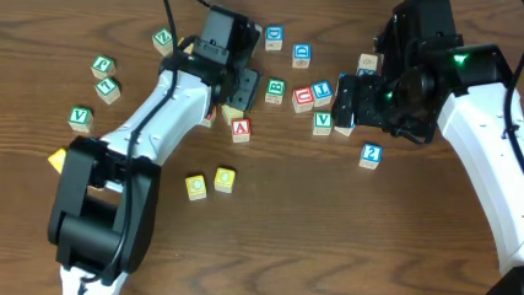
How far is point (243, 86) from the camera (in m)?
0.867
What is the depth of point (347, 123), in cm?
73.5
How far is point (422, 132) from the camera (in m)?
0.726
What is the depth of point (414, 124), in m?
0.724
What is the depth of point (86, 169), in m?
0.537
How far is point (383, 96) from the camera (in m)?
0.694
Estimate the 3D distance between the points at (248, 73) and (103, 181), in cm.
36.6
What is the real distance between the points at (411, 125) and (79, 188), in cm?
42.9
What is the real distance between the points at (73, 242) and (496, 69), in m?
0.444
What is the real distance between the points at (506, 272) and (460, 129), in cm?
13.7
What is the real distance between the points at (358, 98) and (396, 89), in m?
0.060
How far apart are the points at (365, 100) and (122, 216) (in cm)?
35.3
